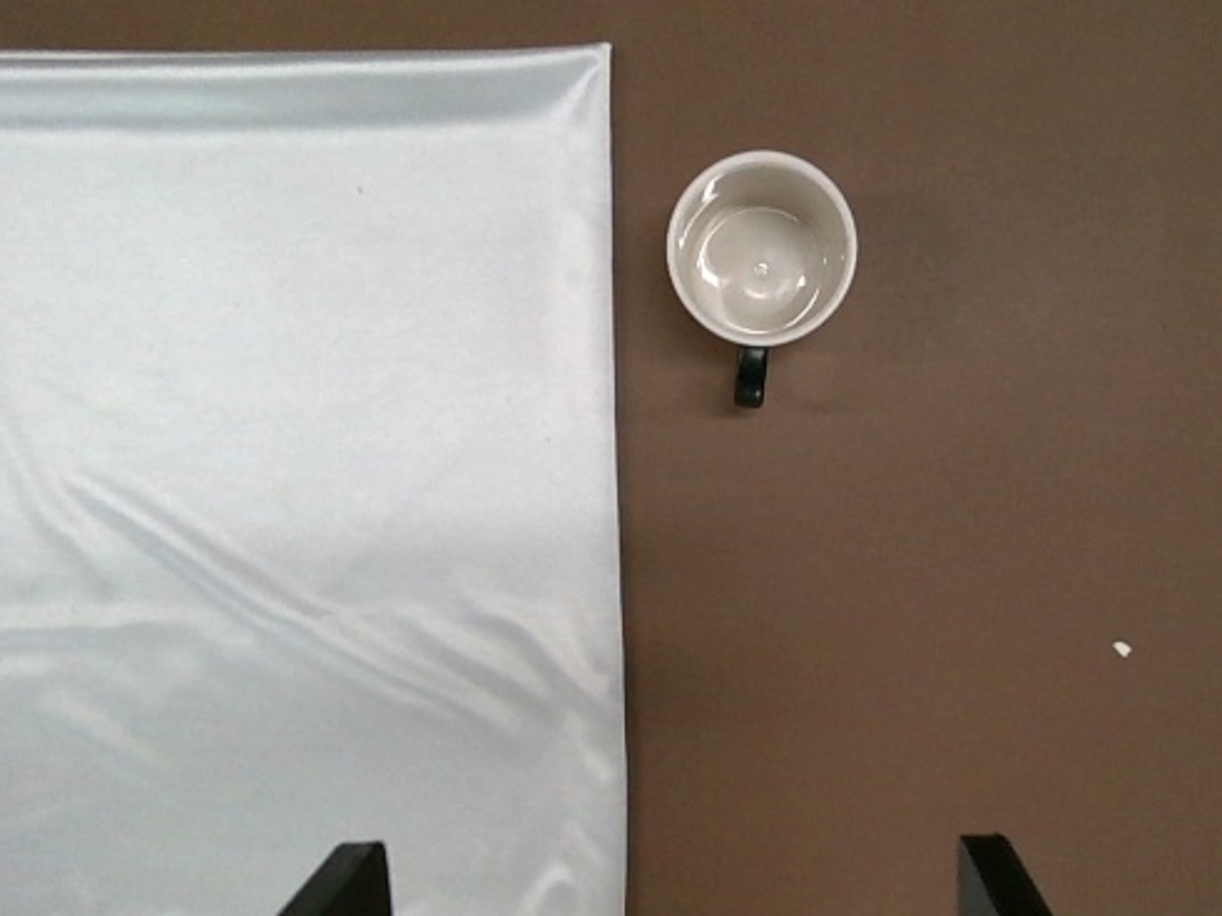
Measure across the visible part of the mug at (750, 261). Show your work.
Physical span ≈ 10.5 cm
Edges: (700, 322), (823, 175)
Span in the image = √((823 − 700)² + (322 − 175)²) = 192 px
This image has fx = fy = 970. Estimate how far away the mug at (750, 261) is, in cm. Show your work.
Depth = focal length × physical span / span in the image = 970 × 10.5 / 192 = 53.0 cm
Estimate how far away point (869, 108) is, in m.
0.556
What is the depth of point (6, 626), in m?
0.599
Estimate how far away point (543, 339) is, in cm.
57.5
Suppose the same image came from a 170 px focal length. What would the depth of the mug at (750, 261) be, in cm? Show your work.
Depth = focal length × physical span / span in the image = 170 × 10.5 / 192 = 9.3 cm
